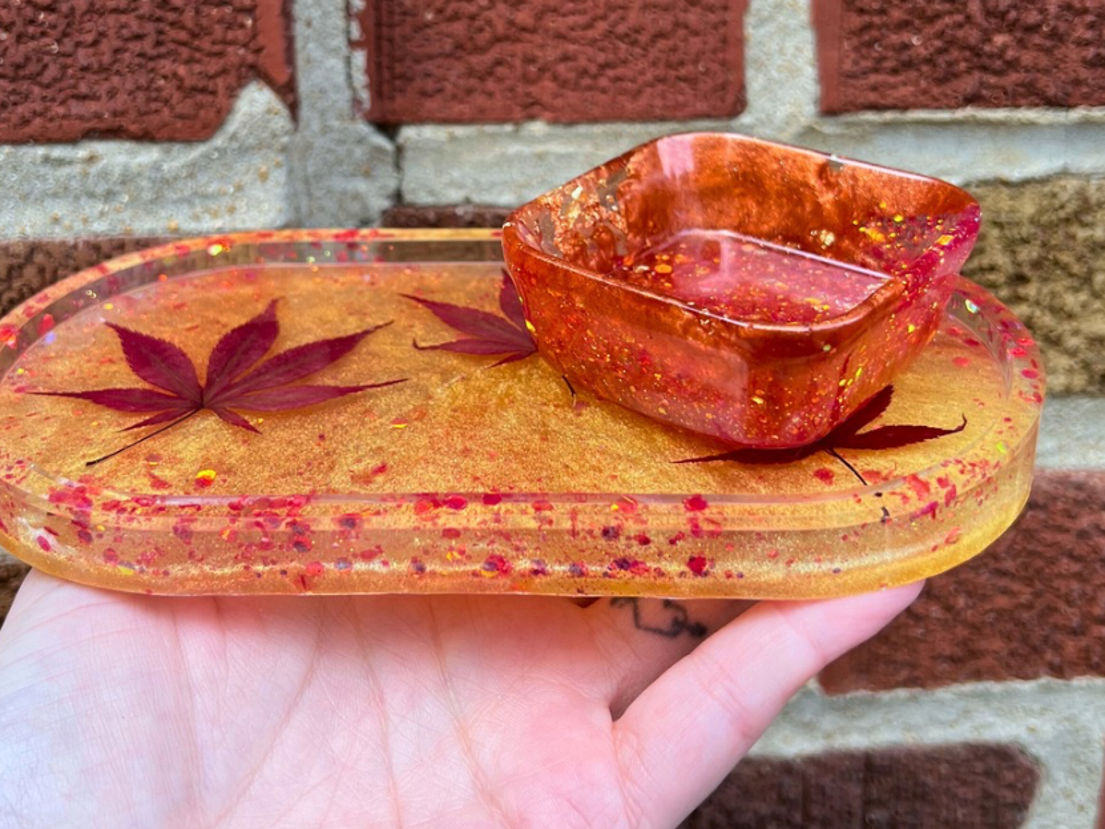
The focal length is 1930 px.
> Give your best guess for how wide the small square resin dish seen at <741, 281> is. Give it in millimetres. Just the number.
67
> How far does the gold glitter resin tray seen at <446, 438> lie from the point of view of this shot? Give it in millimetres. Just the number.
396
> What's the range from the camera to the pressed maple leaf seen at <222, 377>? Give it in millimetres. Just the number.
420
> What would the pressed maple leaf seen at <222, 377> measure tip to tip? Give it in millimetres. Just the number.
77
